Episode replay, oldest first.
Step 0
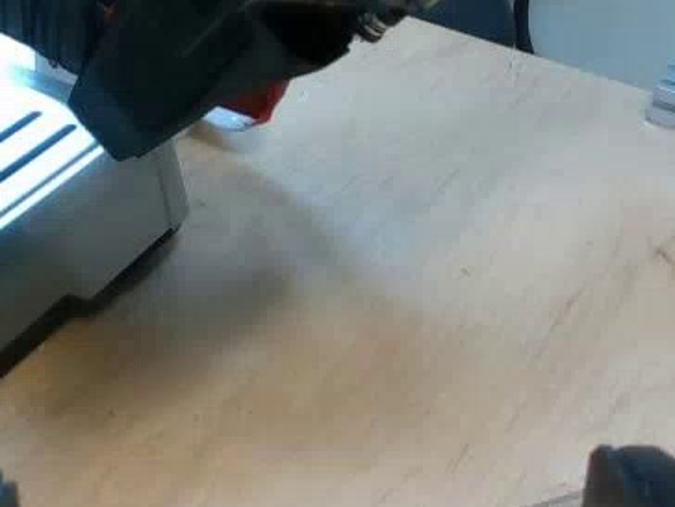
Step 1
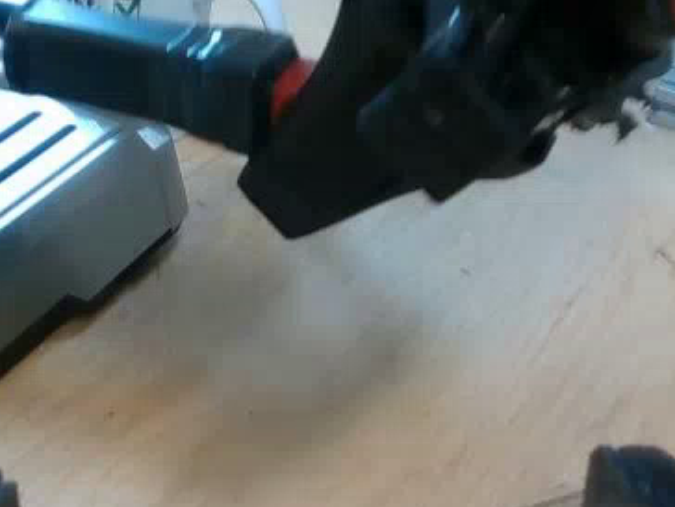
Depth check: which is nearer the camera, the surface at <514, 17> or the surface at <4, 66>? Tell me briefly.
Going with the surface at <514, 17>.
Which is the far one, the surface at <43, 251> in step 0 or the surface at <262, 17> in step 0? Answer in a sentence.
It would be the surface at <43, 251> in step 0.
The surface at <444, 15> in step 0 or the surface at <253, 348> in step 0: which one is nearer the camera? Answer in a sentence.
That would be the surface at <253, 348> in step 0.
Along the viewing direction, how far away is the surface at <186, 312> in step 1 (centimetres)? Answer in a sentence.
Its depth is about 43.0 cm.
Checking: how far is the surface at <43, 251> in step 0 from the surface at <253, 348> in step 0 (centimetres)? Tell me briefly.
8.9 cm or so.
